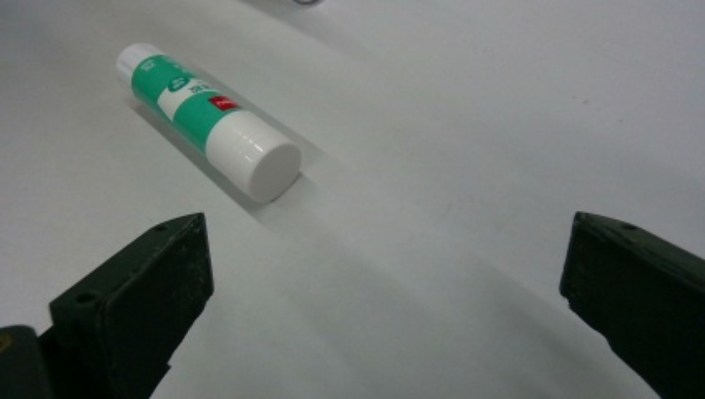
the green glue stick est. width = 2.2 centimetres
